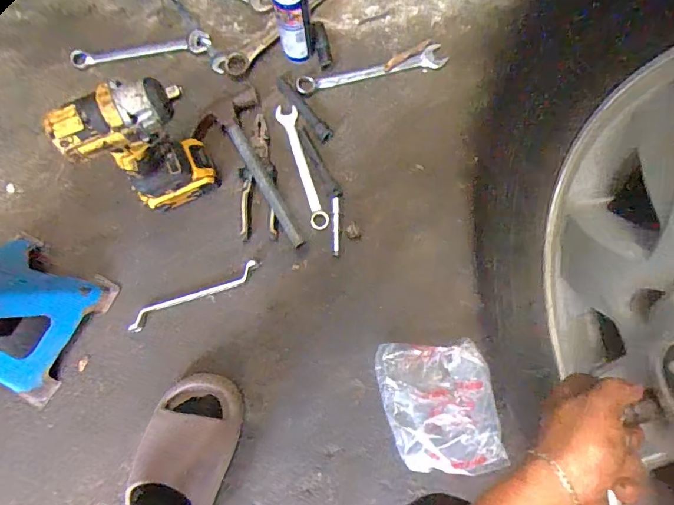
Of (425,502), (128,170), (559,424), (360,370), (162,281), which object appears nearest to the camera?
(559,424)

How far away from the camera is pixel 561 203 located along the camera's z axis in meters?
0.438

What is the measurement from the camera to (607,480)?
0.925ft

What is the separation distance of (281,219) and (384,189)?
0.576 ft

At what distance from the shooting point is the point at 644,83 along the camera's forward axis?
0.303 meters

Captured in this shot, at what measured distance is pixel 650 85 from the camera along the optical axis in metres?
0.299

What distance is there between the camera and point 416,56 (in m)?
0.725

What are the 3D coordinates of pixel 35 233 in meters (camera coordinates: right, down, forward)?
(-0.478, -0.030, 0.680)

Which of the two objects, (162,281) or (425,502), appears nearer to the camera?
(425,502)

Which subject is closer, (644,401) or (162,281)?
(644,401)

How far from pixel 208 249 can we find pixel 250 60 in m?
0.330

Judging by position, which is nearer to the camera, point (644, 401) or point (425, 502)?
point (644, 401)

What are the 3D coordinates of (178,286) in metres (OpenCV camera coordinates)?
(-0.273, 0.058, 0.739)

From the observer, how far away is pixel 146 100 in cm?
45.7

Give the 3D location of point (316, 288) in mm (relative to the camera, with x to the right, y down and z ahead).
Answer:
(-32, 56, 662)

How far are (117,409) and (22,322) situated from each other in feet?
0.644

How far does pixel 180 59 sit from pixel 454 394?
0.692m

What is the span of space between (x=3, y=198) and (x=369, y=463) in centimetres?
76.0

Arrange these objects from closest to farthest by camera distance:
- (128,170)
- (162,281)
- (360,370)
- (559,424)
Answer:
(559,424) < (128,170) < (360,370) < (162,281)

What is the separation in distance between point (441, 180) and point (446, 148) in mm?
56

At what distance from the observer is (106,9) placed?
30.30 inches

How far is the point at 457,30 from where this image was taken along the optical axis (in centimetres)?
73.3

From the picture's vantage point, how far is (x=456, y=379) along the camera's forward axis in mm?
609
